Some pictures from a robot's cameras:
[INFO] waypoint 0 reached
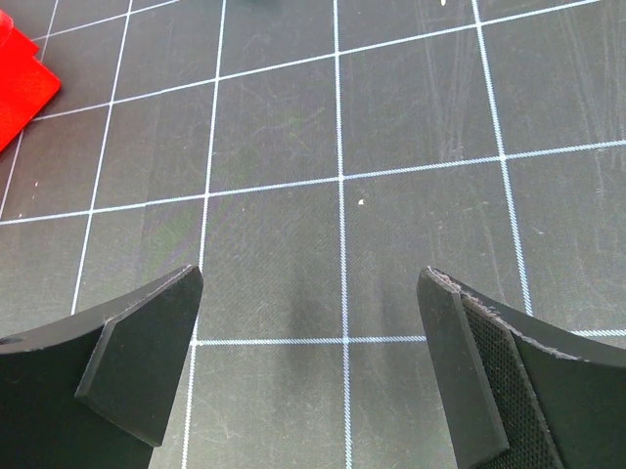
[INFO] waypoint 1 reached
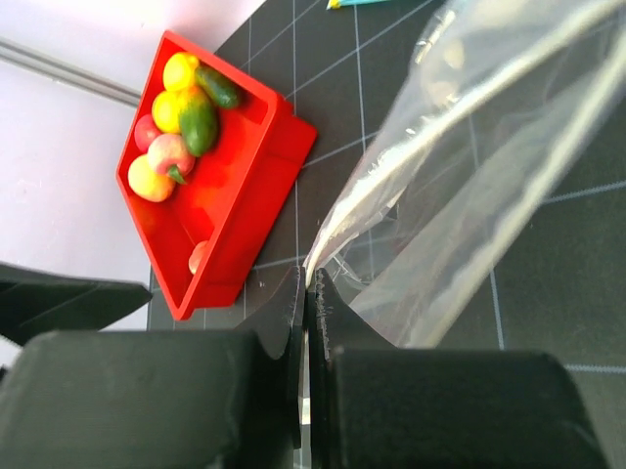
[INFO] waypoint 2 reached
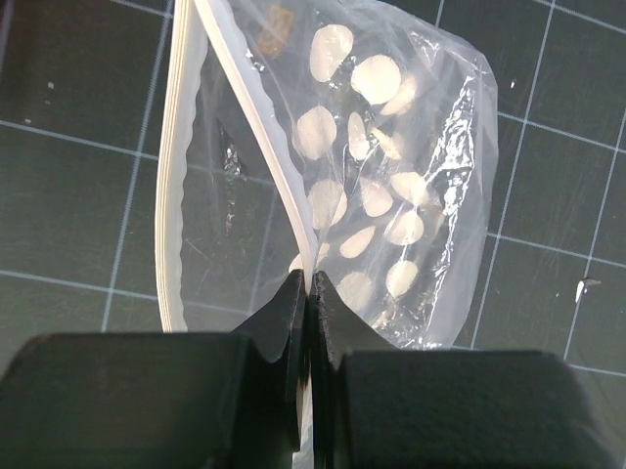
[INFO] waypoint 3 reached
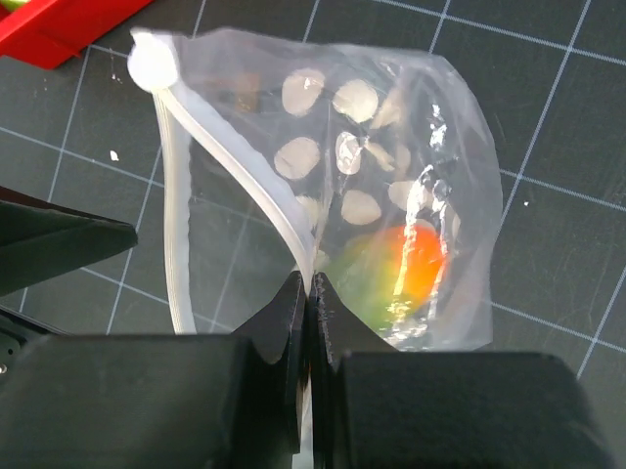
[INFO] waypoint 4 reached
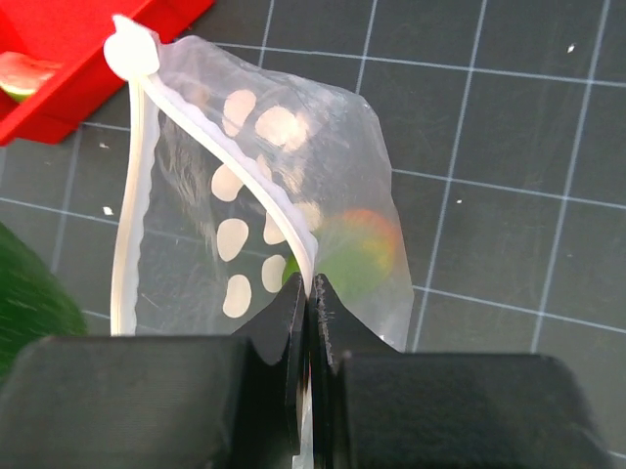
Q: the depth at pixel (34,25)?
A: about 0.454 metres
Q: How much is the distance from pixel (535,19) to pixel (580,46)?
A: about 0.048 metres
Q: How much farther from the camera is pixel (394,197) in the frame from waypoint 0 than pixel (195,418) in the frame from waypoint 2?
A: 0.221 metres
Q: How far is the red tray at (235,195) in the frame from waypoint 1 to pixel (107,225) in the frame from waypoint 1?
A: about 0.472 metres
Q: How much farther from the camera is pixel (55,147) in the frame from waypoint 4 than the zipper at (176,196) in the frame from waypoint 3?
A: 0.092 metres
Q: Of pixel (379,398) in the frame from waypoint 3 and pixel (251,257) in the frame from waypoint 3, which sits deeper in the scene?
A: pixel (251,257) in the frame from waypoint 3
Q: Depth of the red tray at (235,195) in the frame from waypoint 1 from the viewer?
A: about 0.405 metres
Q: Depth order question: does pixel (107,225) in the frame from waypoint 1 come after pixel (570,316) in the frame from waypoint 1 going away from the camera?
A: yes
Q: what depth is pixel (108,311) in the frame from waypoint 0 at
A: about 0.094 metres
